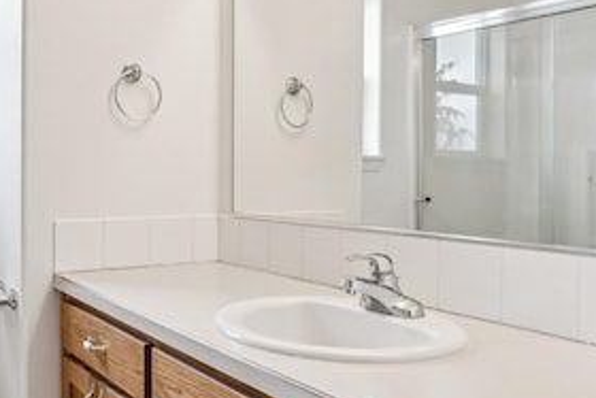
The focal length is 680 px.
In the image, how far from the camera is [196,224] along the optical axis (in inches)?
86.6

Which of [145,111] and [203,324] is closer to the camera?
[203,324]

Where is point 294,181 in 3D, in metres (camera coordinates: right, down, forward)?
(-0.02, -0.05, 2.01)

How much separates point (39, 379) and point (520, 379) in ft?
4.57

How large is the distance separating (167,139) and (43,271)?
0.57 meters

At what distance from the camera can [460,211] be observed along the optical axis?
1.54m

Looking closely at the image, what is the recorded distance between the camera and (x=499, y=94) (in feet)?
4.87

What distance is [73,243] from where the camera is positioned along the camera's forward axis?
1.93 m

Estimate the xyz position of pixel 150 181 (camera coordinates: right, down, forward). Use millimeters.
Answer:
(-474, -55, 2098)

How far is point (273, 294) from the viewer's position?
5.52 ft

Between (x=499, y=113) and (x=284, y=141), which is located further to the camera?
(x=284, y=141)

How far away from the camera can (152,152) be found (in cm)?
210

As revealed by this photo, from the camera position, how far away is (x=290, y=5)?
2017mm

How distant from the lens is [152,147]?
2100 millimetres

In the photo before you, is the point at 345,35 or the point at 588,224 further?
the point at 345,35

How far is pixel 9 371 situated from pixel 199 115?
1.01 m

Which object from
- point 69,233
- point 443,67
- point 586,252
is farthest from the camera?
point 69,233

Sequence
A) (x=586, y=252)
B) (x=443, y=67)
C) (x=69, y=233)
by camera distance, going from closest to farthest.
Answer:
(x=586, y=252) → (x=443, y=67) → (x=69, y=233)

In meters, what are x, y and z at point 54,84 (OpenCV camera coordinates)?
(-0.72, -0.34, 1.89)

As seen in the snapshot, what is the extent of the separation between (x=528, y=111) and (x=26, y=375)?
1.49 m

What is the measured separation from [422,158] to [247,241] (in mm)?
703

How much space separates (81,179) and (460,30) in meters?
1.13

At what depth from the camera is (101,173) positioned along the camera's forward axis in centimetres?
199
